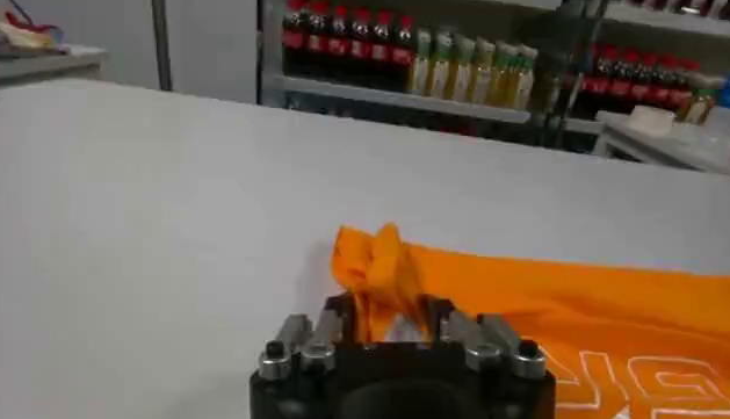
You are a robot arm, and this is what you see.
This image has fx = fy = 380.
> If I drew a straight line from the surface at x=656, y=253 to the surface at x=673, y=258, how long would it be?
0.5 in.
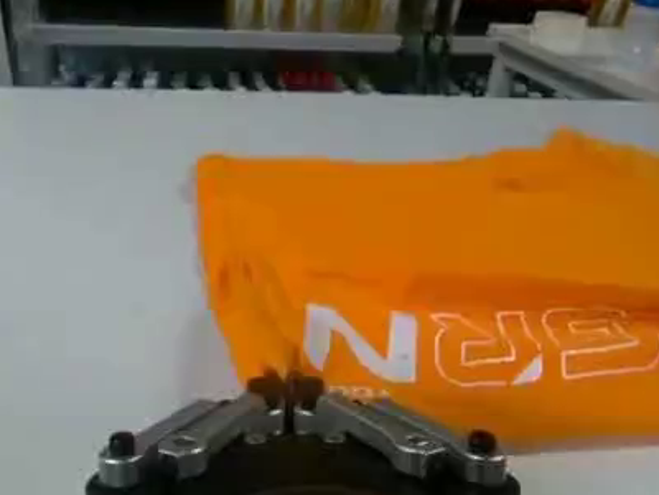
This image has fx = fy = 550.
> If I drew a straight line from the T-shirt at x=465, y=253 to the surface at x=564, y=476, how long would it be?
6.0 in.
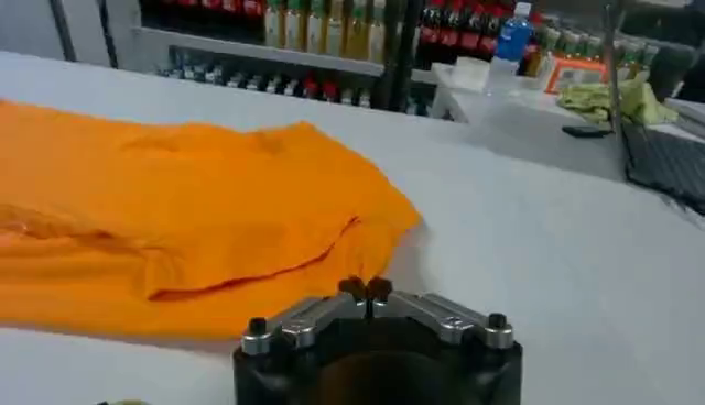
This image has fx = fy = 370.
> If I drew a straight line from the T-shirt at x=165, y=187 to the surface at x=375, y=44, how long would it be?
43.7 in.
